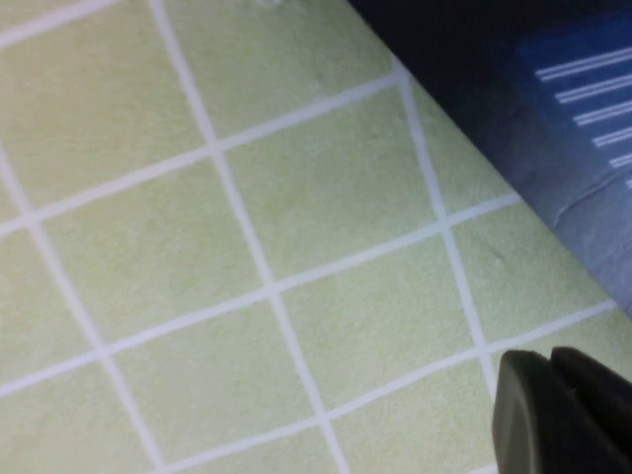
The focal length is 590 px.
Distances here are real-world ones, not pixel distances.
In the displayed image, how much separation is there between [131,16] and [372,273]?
9.9cm

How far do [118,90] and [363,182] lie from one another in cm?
7.5

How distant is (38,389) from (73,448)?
2.3cm

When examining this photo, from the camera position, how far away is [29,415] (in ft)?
0.637

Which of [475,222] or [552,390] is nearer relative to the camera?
[552,390]

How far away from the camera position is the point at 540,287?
18.2 cm

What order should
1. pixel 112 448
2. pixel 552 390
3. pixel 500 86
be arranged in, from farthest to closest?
pixel 112 448 → pixel 500 86 → pixel 552 390

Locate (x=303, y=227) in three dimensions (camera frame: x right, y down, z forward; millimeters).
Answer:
(-3, -5, 180)

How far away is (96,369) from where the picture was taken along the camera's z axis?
0.621 ft

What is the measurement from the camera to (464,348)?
18.3 centimetres

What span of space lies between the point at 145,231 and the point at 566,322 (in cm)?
13.1

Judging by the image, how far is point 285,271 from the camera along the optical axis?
0.599 feet

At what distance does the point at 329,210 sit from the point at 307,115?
1.13 inches

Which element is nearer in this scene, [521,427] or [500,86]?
[521,427]

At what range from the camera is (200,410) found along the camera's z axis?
193mm

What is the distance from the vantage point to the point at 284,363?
189 mm

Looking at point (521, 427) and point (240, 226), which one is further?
point (240, 226)

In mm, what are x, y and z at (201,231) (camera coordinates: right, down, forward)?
(-33, -4, 180)

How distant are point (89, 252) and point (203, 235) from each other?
0.115 feet

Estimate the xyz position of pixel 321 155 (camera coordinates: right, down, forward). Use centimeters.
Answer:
(0.2, -2.6, 17.4)

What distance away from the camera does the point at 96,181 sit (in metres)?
0.176

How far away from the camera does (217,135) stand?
173 millimetres

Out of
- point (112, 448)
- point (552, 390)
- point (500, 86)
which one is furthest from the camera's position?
point (112, 448)
